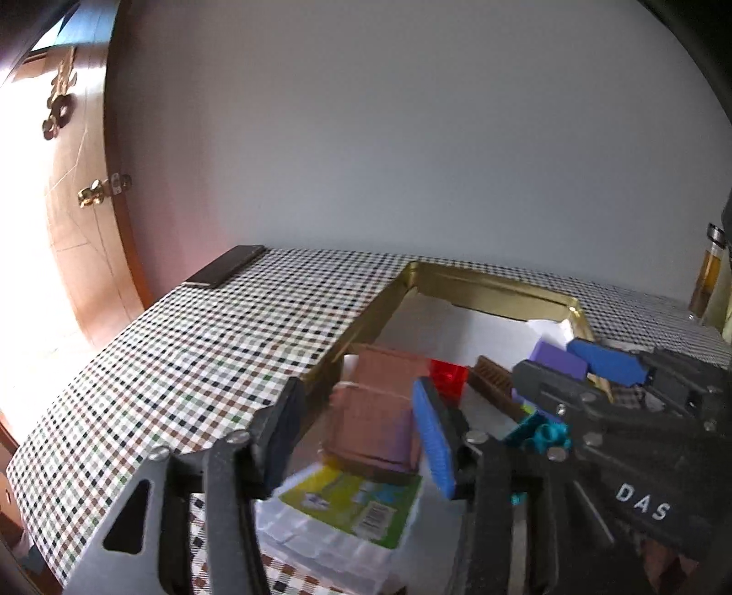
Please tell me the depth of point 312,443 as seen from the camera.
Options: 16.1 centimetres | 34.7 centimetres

16.1 centimetres

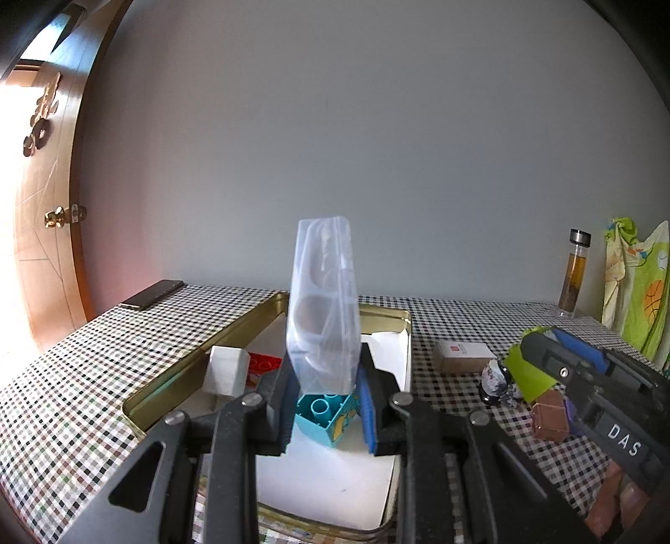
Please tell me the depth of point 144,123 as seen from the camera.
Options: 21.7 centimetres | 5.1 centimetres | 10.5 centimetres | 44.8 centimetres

44.8 centimetres

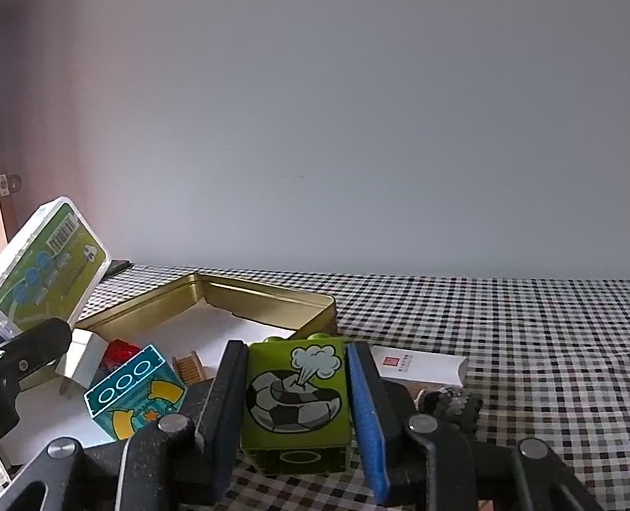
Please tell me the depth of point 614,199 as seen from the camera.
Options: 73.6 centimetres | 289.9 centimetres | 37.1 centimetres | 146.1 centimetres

37.1 centimetres

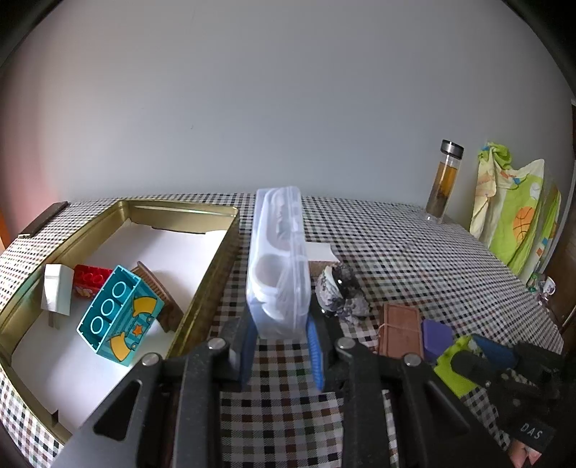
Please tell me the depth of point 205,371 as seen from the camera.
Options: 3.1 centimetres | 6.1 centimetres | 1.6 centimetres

6.1 centimetres

